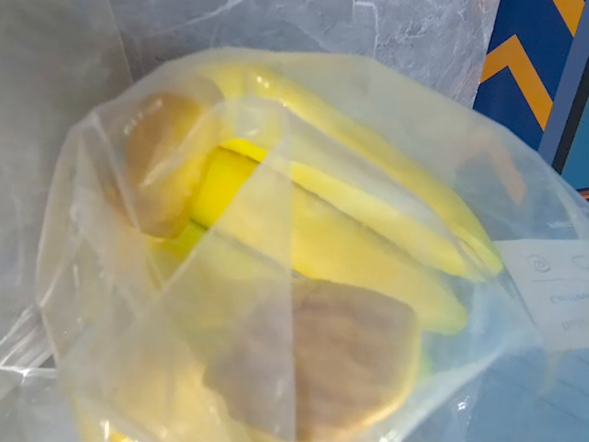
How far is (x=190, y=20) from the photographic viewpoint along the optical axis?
0.18 metres

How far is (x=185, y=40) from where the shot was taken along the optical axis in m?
0.18

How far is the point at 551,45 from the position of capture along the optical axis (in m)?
0.47

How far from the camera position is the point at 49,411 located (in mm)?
191

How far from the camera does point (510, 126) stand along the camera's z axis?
0.52 metres

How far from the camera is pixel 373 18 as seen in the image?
0.28 meters

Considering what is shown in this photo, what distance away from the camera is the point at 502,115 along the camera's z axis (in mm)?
517

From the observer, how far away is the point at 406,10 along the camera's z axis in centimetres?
30.5

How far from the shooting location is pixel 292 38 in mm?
229
